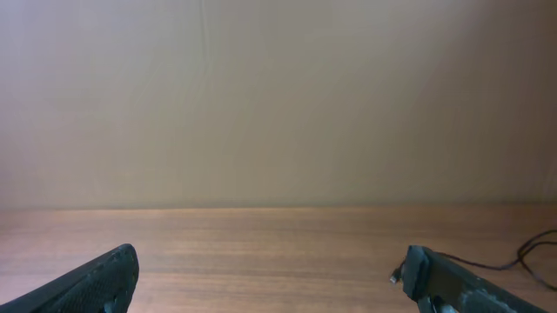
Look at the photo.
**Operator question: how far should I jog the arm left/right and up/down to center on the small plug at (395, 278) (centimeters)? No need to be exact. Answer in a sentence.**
Shift 18 centimeters right and 27 centimeters down.

